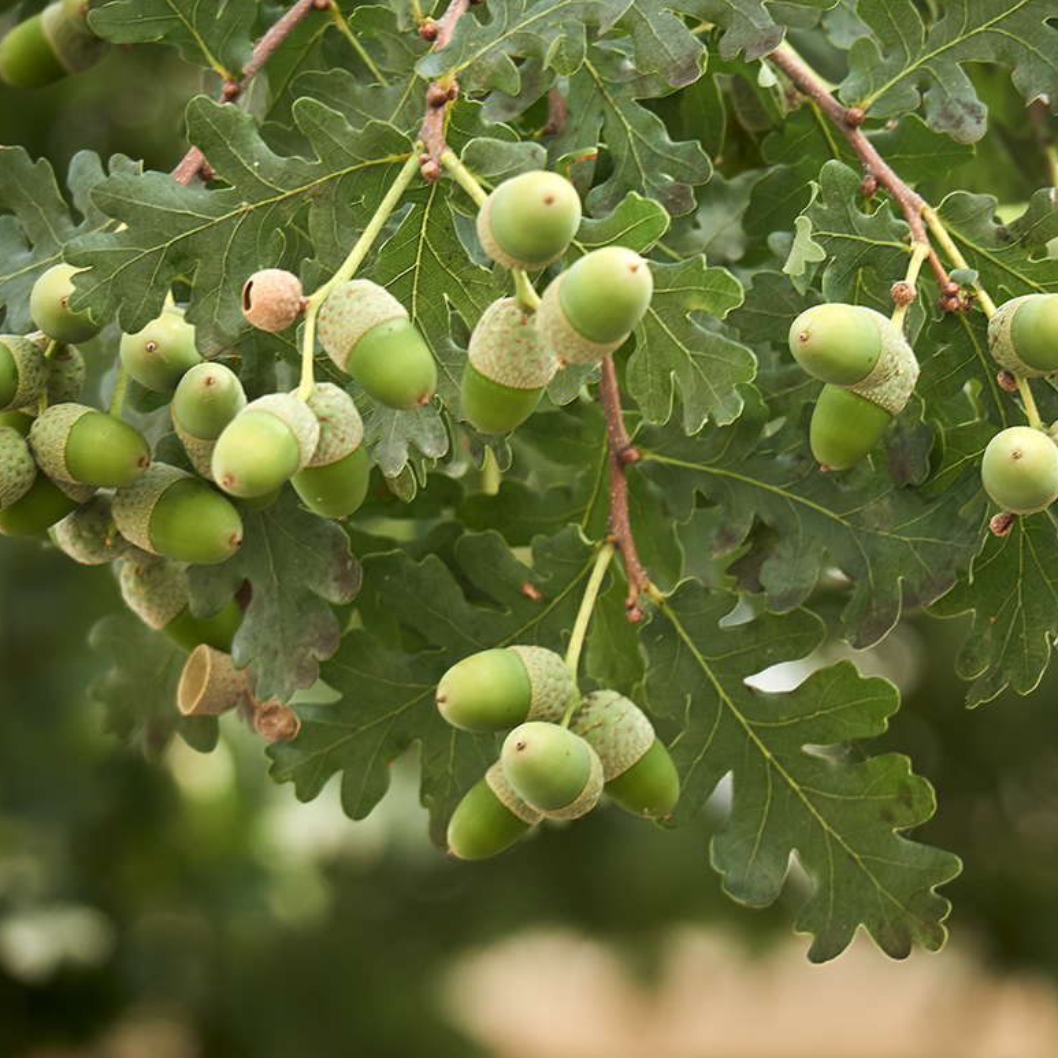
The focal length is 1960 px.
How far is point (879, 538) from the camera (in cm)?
40.6
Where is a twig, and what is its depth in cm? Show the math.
Position in the image: (869, 162)
Edges: (784, 44), (962, 307)
Size in pixels = √((962 − 784)² + (307 − 44)²) = 318 px
Actual size ≈ 6.5 cm
Distance from the camera = focal length × actual size / size in pixels = 1960 × 6.5 / 318 = 40.1 cm
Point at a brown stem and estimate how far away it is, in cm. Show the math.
Position in the image: (620, 489)
Edges: (607, 357), (637, 620)
Size in pixels = √((637 − 607)² + (620 − 357)²) = 265 px
Actual size ≈ 5.6 cm
Distance from the camera = focal length × actual size / size in pixels = 1960 × 5.6 / 265 = 41.4 cm
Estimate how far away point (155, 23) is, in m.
0.403
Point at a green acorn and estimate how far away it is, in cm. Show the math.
Position in the image: (505, 689)
Edges: (437, 698), (572, 678)
Size in pixels = √((572 − 437)² + (698 − 678)²) = 136 px
Actual size ≈ 2.7 cm
Distance from the camera = focal length × actual size / size in pixels = 1960 × 2.7 / 136 = 38.9 cm
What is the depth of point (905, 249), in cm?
38.6
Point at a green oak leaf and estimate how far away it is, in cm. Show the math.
Position in the image: (795, 776)
Edges: (671, 596), (924, 947)
Size in pixels = √((924 − 671)² + (947 − 596)²) = 433 px
Actual size ≈ 9.3 cm
Distance from the camera = focal length × actual size / size in pixels = 1960 × 9.3 / 433 = 42.1 cm
